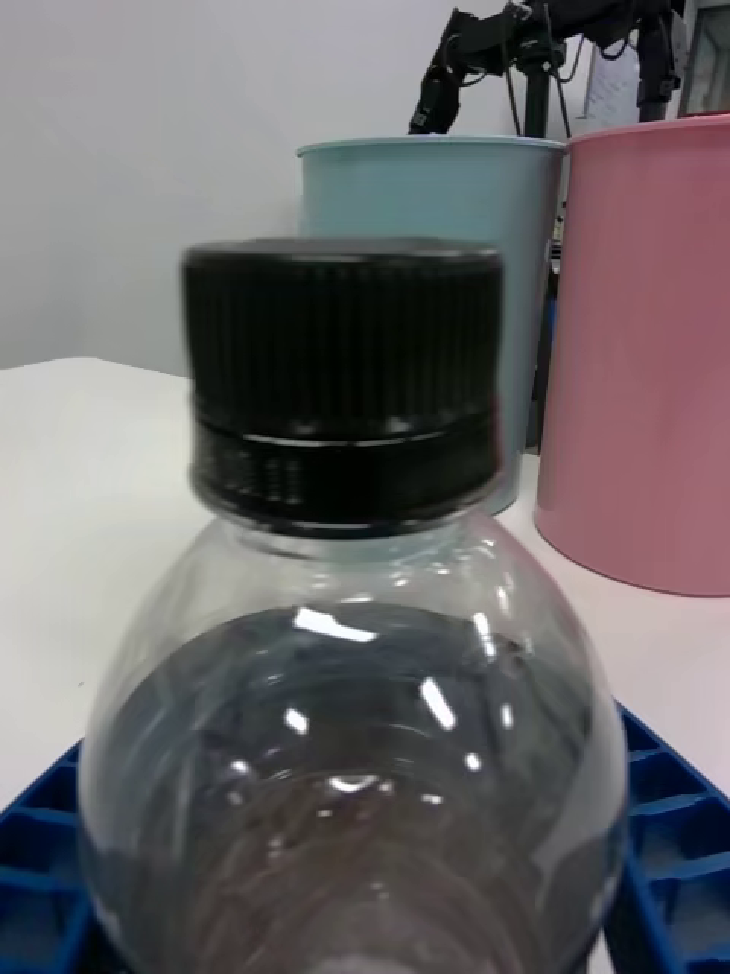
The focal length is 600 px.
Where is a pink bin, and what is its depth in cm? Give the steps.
Position in the image: (637, 445)
Opposite edges: (632, 127), (632, 583)
Size in pixels = 583 - 127 = 456 px
Physical size ~ 22.2 cm
Depth = focal length * physical size / size in pixels = 600 * 22.2 / 456 = 29.2 cm
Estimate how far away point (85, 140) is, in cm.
122.4
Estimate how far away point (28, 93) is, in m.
1.115
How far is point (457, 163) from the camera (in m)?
0.294
